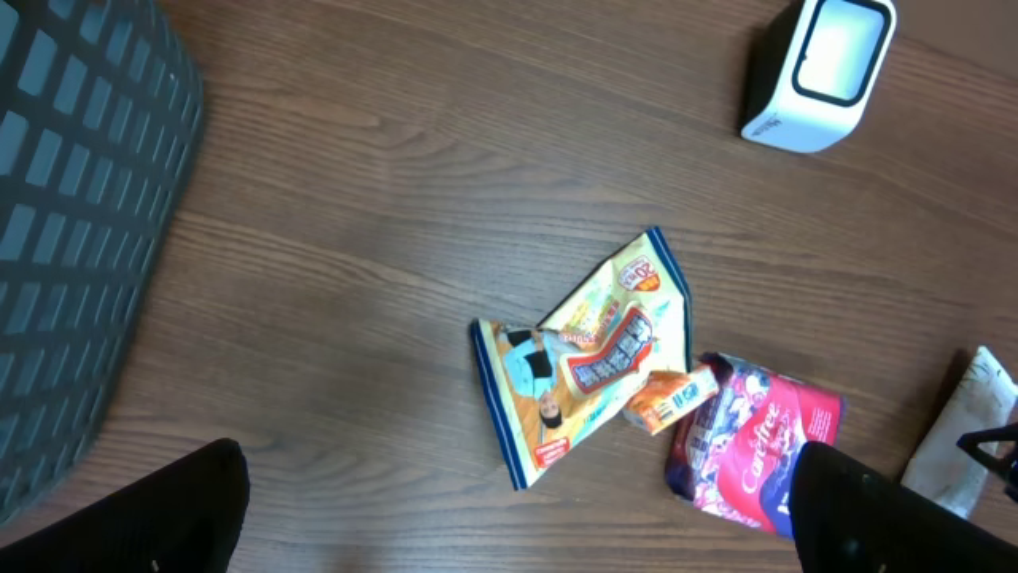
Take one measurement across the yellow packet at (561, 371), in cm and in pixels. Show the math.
Actual size ≈ 19.6 cm
Opposite edges: (490, 410), (689, 304)
Size in pixels = sqrt((689 - 490)^2 + (410 - 304)^2) = 225 px
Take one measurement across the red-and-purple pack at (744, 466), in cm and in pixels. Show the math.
Actual size ≈ 13.0 cm
Opposite edges: (726, 517), (777, 375)
Size in pixels = sqrt((777 - 726)^2 + (517 - 375)^2) = 151 px
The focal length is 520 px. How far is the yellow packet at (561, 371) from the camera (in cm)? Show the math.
Depth = focal length * actual size / size in pixels = 520 * 19.6 / 225 = 45.3 cm
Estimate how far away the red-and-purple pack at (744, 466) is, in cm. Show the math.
Depth = focal length * actual size / size in pixels = 520 * 13.0 / 151 = 44.8 cm
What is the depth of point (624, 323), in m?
0.432
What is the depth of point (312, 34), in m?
0.441
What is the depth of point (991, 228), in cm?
55.3
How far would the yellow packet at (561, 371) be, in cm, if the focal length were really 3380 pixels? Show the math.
Depth = focal length * actual size / size in pixels = 3380 * 19.6 / 225 = 294.4 cm
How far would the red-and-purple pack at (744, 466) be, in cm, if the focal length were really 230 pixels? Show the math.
Depth = focal length * actual size / size in pixels = 230 * 13.0 / 151 = 19.8 cm
